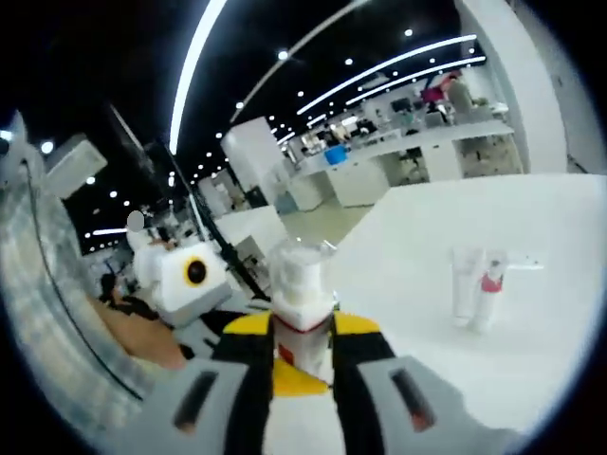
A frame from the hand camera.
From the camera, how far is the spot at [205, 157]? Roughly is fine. Approximately 16 feet
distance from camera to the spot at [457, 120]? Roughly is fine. Approximately 7 feet
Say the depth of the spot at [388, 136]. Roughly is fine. Approximately 14 feet
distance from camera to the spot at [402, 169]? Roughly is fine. Approximately 10 feet
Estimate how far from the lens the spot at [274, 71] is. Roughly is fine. Approximately 9 feet
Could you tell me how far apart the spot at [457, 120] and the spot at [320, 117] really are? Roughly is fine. Approximately 14 feet
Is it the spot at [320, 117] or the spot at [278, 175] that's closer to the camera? The spot at [278, 175]
